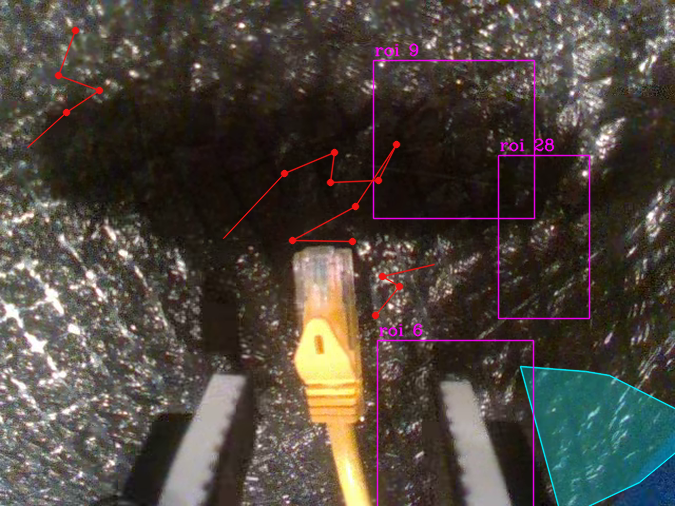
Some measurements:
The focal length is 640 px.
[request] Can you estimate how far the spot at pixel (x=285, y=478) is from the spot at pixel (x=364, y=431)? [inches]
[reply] ~0.9 inches
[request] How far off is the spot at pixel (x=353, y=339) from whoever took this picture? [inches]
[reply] 5.4 inches or so.
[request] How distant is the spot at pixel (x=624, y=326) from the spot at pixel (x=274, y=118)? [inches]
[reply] That's roughly 3.8 inches.
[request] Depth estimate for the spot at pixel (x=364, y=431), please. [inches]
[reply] The depth is 6.3 inches.
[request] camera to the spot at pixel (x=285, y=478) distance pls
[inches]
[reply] I'd say 6.4 inches.
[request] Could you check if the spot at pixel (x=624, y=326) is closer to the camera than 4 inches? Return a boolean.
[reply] False
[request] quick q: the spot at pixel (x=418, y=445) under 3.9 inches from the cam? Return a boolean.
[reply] False
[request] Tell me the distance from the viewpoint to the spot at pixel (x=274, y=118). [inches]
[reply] 4.7 inches.
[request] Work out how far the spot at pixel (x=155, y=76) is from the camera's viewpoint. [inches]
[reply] Estimated at 4.5 inches.
